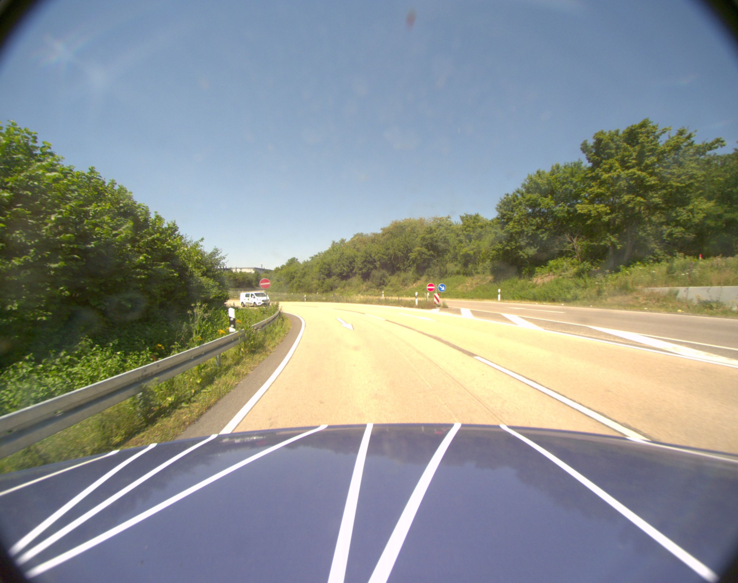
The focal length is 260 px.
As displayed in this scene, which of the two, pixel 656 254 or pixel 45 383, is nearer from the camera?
pixel 45 383

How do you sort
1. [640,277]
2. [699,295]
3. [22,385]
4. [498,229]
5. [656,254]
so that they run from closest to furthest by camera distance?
[22,385] < [699,295] < [640,277] < [656,254] < [498,229]

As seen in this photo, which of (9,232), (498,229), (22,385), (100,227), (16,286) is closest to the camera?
(22,385)

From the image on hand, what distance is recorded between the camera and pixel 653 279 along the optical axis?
14547 millimetres

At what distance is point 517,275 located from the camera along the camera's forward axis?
30788mm

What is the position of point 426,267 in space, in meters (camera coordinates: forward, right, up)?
(49.23, 10.70, 5.05)

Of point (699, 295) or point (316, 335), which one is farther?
point (699, 295)

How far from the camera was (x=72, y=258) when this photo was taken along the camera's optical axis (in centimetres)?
568

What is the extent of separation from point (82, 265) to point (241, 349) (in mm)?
4138

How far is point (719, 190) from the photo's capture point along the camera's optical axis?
84.9 ft

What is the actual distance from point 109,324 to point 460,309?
17.5m

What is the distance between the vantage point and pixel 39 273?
4.91 m

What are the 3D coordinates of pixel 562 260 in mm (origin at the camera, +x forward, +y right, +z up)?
(25897, 19183, 3338)

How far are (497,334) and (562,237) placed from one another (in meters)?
25.2

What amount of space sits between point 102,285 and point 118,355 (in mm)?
1740

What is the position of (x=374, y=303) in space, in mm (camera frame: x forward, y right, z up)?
(26797, 426, -965)

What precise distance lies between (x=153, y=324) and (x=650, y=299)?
22465 millimetres

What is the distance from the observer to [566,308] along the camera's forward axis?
15672 millimetres

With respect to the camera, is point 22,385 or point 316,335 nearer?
point 22,385

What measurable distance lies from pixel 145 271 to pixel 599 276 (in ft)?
93.4

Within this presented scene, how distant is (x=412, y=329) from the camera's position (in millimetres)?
10494

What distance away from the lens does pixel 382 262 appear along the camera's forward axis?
60.7 metres

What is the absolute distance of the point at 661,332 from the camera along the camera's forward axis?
7.85m
